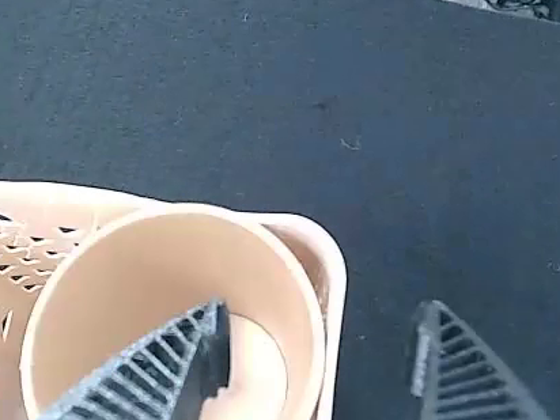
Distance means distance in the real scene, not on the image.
How far do you reckon the spot at pixel (479, 56) is from the spot at pixel (335, 401)? No need to be exact.
Answer: 19 cm
I need the actual distance from the spot at pixel (230, 197) to the spot at pixel (271, 139), not the on-screen one. No need to be exact.
Answer: 4 cm
How far are the spot at pixel (197, 36) and the spot at pixel (484, 263) from each other? No need to be exact.
Answer: 20 cm
Depth difference? the spot at pixel (230, 197) vs. the spot at pixel (18, 222). No need to be exact.
Answer: 13 cm
please estimate depth for the spot at pixel (197, 36)
No need to be exact.
Answer: 34 cm
Where along the depth axis is the spot at pixel (479, 56), counting from the camera? No need to be exact.
Answer: 33 cm
